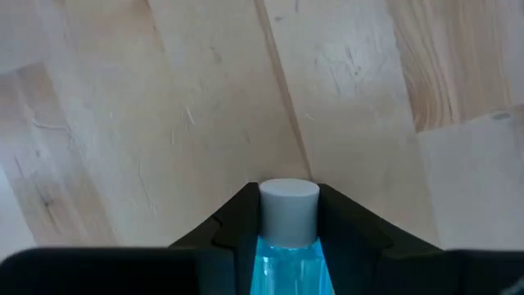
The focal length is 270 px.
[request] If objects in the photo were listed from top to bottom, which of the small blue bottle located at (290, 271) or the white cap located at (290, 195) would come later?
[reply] The small blue bottle
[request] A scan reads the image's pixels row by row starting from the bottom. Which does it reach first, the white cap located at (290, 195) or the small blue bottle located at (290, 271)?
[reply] The small blue bottle
